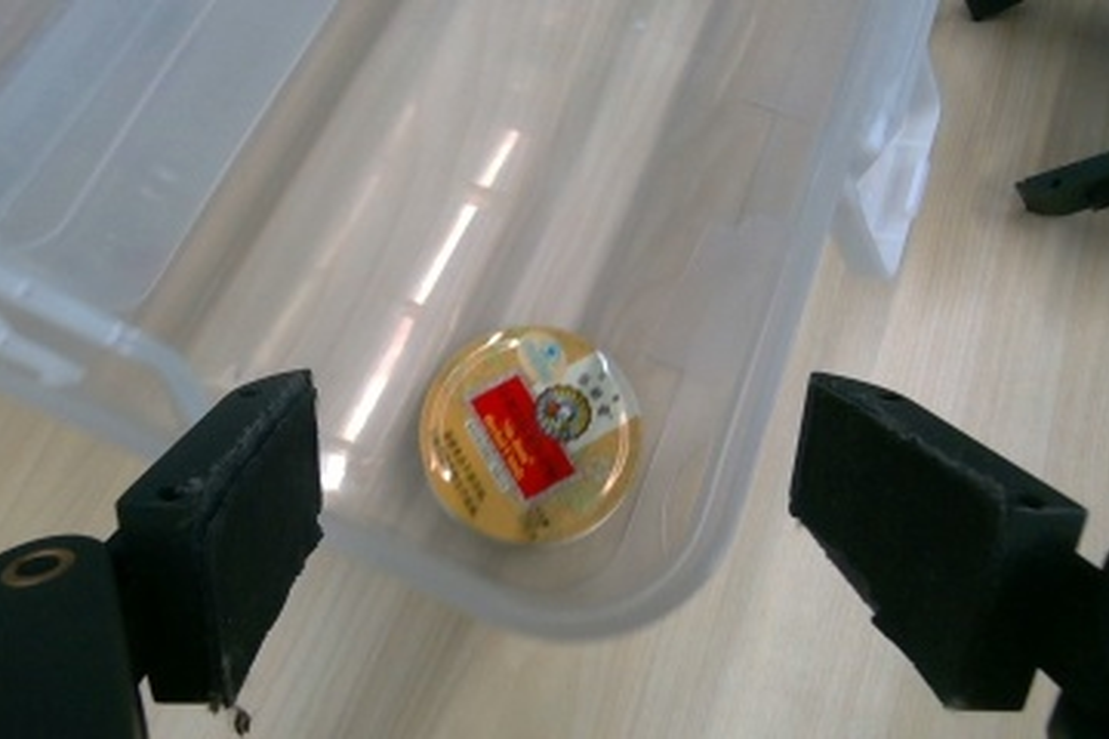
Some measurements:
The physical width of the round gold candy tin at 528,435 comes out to 7.0 centimetres.
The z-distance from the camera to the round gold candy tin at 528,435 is 21.3 centimetres.
